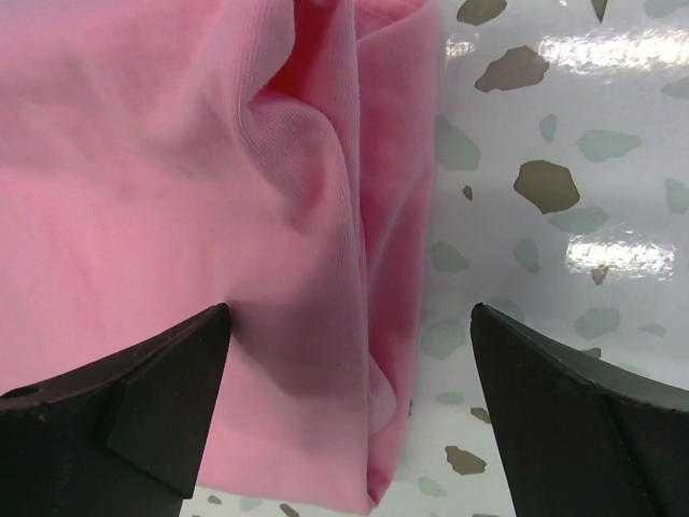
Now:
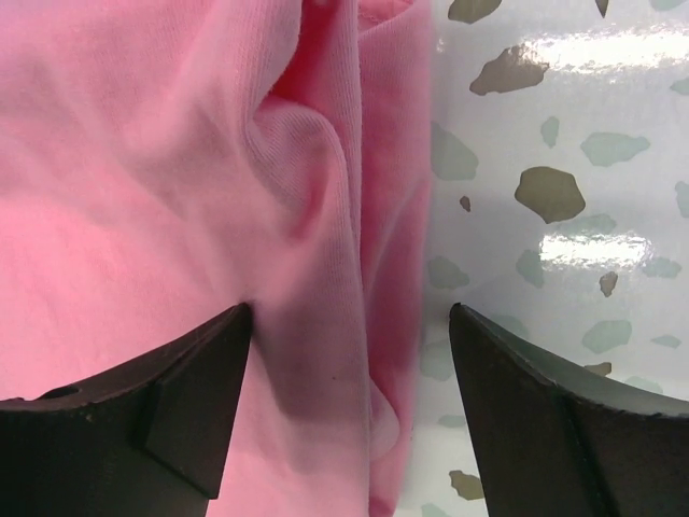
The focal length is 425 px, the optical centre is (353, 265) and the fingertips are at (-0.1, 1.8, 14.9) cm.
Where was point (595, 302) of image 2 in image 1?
[587, 290]
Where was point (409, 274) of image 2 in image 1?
[412, 258]
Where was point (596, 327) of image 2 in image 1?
[587, 314]
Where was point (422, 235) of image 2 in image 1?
[424, 222]
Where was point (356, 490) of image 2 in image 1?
[354, 463]
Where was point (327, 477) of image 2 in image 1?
[325, 452]
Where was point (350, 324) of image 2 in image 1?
[349, 309]
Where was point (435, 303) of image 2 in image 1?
[437, 285]
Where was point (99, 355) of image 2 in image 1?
[121, 323]
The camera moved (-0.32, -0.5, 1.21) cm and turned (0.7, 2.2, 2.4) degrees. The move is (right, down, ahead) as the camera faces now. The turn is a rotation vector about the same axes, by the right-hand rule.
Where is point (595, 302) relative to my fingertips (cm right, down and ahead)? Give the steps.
Match in image 1: (587, 290)
Lens distortion: small
With the camera's turn undone = (587, 290) rotated by (-0.7, -2.2, -2.4) degrees = (567, 285)
Parallax in x = 567 - 595 = -28 px
Pixels from centre = 567 - 353 = 214 px
Depth = (focal length * move right - pixels from centre * move ahead) / parallax = (425 * (-0.32) - 214 * 1.21) / (-28) = (-136 - 258.94) / (-28) = -394.94 / (-28) = 14.1 cm
Right of the camera = (x - centre x) * depth / focal length = (595 - 353) * 14.1 / 425 = 8.0 cm
Down from the camera = (y - centre y) * depth / focal length = (302 - 265) * 14.1 / 425 = 1.2 cm
Offset = (right, down, depth) - fingertips = (8.0, 1.2, 14.1) - (-0.1, 1.8, 14.9) = (8.1, -0.6, -0.8) cm
Would closing now pinch that exact spot? no
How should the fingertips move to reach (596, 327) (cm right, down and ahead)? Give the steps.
Match in image 1: (587, 314)
Lens distortion: small
With the camera's turn undone = (587, 314) rotated by (-0.7, -2.2, -2.4) degrees = (568, 309)
Parallax in x = 568 - 596 = -28 px
Pixels from centre = 568 - 353 = 215 px
Depth = (focal length * move right - pixels from centre * move ahead) / parallax = (425 * (-0.32) - 215 * 1.21) / (-28) = (-136 - 260.15) / (-28) = -396.15 / (-28) = 14.1 cm
Right of the camera = (x - centre x) * depth / focal length = (596 - 353) * 14.1 / 425 = 8.1 cm
Down from the camera = (y - centre y) * depth / focal length = (327 - 265) * 14.1 / 425 = 2.1 cm
Offset = (right, down, depth) - fingertips = (8.1, 2.1, 14.1) - (-0.1, 1.8, 14.9) = (8.2, 0.3, -0.8) cm
Would closing now pinch that exact spot? no
